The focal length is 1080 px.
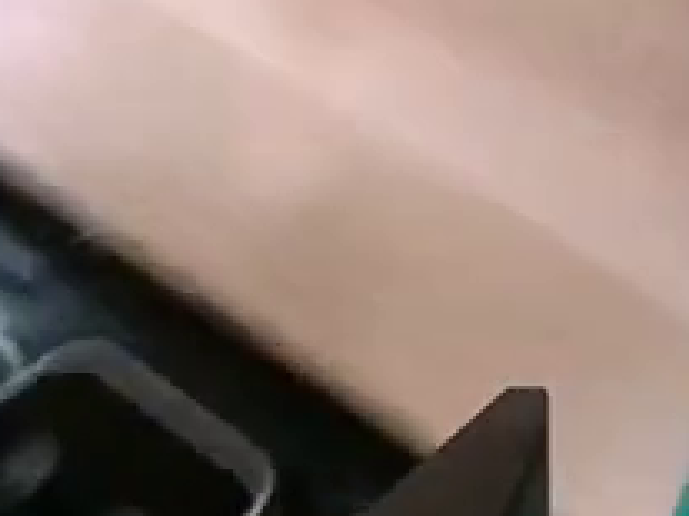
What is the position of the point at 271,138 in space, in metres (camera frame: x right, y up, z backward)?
(-0.010, 0.017, -0.161)

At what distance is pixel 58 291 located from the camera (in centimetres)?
19.8

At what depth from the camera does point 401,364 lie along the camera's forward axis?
0.17 meters

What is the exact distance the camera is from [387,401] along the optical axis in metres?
0.17

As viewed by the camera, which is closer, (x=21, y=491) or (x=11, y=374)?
(x=21, y=491)

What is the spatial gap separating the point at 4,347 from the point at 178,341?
1.22 inches

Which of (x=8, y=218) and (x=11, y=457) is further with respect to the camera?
(x=8, y=218)

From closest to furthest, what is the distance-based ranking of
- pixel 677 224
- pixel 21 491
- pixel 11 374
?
pixel 677 224 < pixel 21 491 < pixel 11 374

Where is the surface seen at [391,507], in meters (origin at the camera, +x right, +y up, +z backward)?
(0.003, -0.017, -0.076)

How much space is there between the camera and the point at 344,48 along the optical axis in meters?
0.14

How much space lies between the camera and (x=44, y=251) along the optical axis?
202 mm

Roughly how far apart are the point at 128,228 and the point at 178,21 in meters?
0.04

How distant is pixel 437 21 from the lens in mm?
135

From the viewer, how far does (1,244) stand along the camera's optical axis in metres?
0.21

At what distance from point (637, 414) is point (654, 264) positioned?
0.02 metres

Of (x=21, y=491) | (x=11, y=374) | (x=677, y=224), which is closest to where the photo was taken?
(x=677, y=224)

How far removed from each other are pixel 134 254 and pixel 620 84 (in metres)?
0.10

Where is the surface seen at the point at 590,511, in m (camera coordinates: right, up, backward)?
(0.036, -0.037, -0.155)

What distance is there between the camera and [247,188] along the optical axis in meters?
0.17

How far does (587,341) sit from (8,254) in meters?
0.11

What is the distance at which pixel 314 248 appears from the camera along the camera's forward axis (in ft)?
0.54

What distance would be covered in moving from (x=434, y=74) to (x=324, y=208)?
0.101ft
